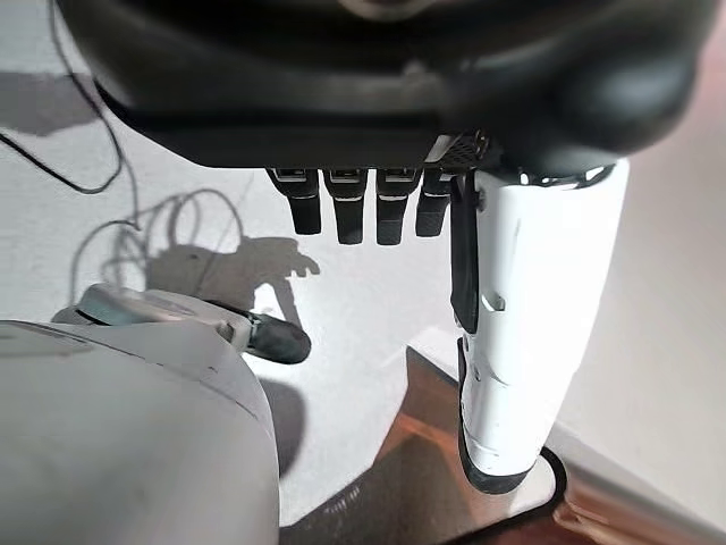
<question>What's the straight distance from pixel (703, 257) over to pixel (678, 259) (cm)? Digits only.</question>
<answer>9.1</answer>
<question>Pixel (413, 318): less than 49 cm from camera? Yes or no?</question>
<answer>No.</answer>
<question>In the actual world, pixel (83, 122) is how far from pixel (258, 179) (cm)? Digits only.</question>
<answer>26.4</answer>
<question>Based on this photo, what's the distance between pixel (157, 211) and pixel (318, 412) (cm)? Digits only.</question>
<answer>41.1</answer>
